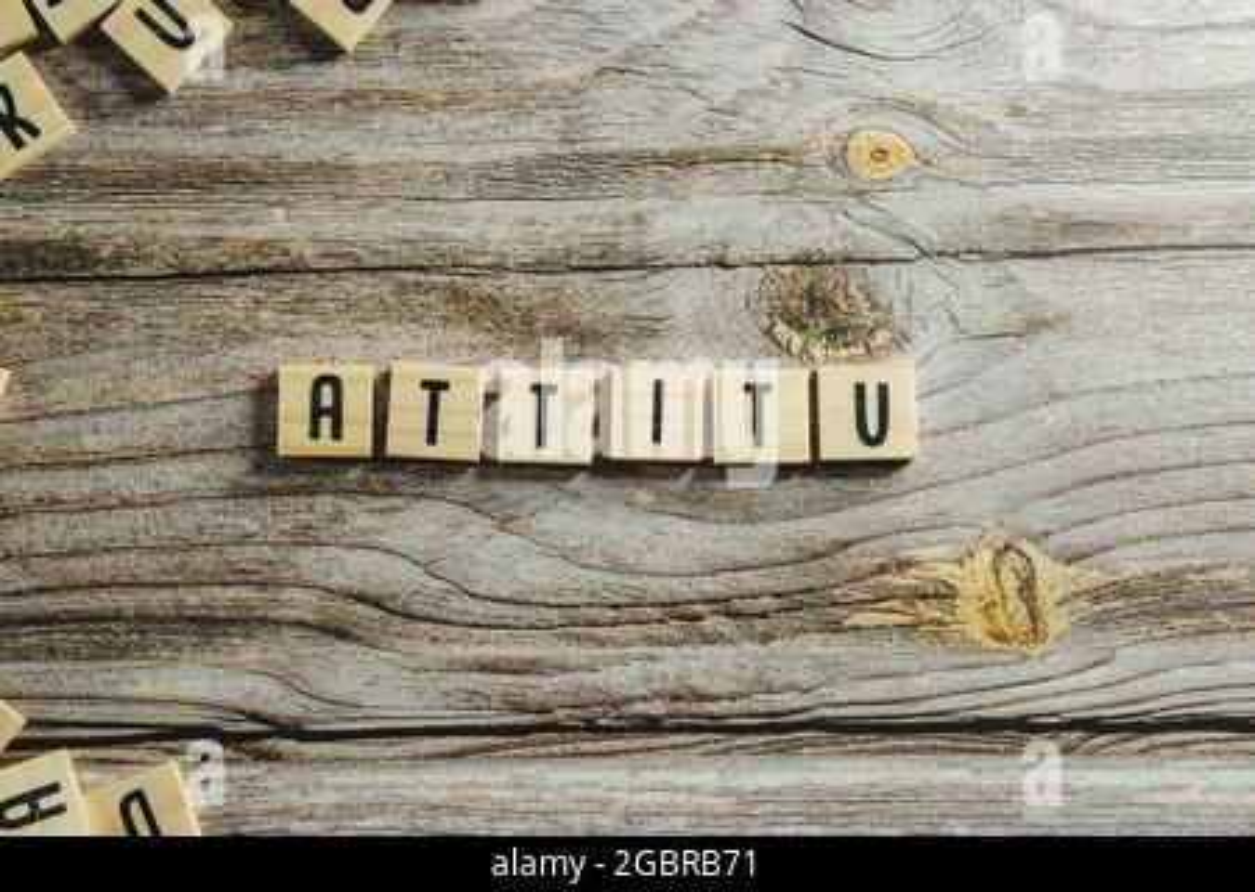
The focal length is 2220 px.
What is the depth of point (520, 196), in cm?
44.7
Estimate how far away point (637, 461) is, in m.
0.441
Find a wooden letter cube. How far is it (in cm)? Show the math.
Position in the image: (143, 806)
Edges: (87, 809), (191, 804)
Apparent size = sqrt((191 - 87)^2 + (809 - 804)^2) = 104 px
True size: about 2.0 cm
Depth = focal length * true size / apparent size = 2220 * 2.0 / 104 = 42.7 cm
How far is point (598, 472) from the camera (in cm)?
44.2
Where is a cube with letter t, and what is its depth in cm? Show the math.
Position in the image: (436, 411)
Edges: (416, 363), (455, 461)
Apparent size = sqrt((455 - 416)^2 + (461 - 363)^2) = 105 px
True size: about 2.1 cm
Depth = focal length * true size / apparent size = 2220 * 2.1 / 105 = 44.4 cm
